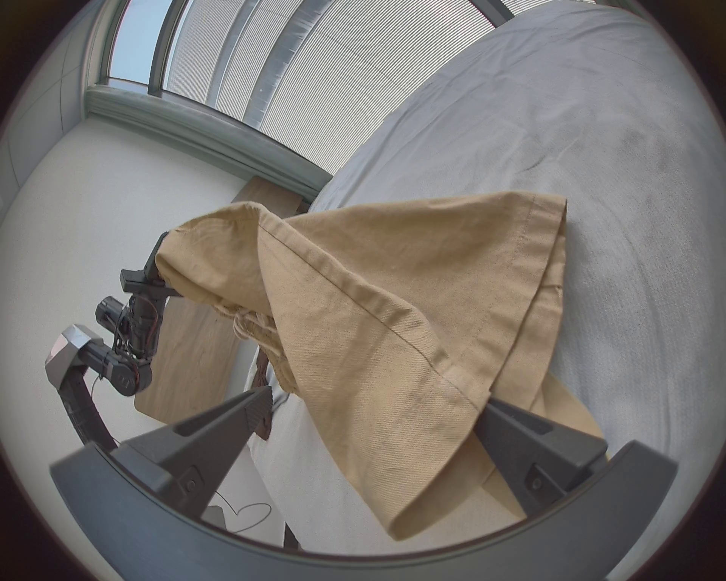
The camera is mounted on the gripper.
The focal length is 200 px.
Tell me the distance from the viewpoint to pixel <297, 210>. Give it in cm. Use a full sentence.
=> Seen from the camera, pixel <297, 210> lies at a depth of 128.1 cm.
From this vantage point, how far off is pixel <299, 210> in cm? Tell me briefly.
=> The distance from the camera to pixel <299, 210> is 128.9 cm.
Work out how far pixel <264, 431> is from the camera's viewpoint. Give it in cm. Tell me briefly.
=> The scene depth at pixel <264, 431> is 36.5 cm.
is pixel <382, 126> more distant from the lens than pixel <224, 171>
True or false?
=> false
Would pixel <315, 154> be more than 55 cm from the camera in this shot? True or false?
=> true
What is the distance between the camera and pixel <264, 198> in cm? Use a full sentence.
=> Seen from the camera, pixel <264, 198> lies at a depth of 113.5 cm.
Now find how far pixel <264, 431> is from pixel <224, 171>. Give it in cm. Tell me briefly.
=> As the crow flies, pixel <224, 171> to pixel <264, 431> is 157.3 cm.
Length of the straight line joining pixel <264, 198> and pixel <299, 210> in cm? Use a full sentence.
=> Taking depth into account, pixel <264, 198> and pixel <299, 210> are 25.5 cm apart.
